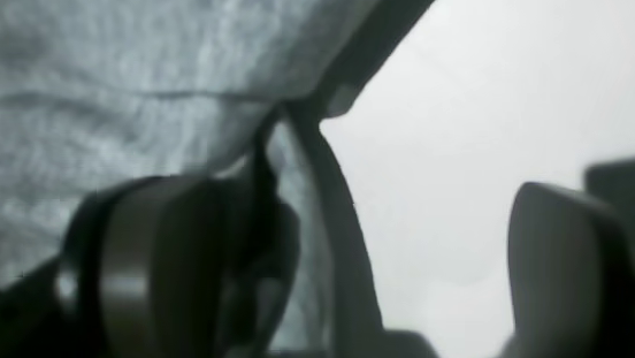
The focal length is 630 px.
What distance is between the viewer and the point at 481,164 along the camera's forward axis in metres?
0.117

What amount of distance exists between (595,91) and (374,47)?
0.134 ft

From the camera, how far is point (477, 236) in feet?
0.389

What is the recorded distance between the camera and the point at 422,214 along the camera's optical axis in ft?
0.400

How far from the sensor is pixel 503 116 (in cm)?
11.5

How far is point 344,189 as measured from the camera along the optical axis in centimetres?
12.8

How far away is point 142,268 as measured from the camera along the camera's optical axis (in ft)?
0.259

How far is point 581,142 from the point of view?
11.0cm

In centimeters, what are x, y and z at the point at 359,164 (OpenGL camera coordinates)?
(0.9, 0.3, -12.6)

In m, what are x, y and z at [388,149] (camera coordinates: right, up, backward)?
(0.014, 0.005, -0.123)

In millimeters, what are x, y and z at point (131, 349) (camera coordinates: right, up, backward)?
(-24, -22, -81)

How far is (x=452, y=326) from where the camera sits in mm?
122

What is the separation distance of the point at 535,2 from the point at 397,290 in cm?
5.9

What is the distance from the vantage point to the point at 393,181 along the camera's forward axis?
124 mm
